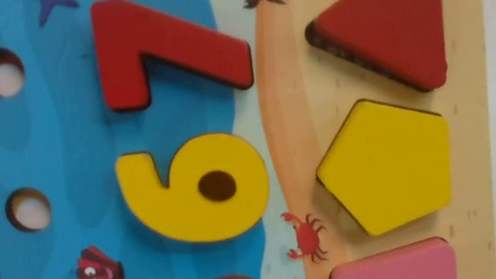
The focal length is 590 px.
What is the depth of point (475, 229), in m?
0.164
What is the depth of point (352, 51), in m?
0.150
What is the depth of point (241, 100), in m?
0.156
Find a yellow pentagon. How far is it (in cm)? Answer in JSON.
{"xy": [387, 164], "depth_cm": 15.3}
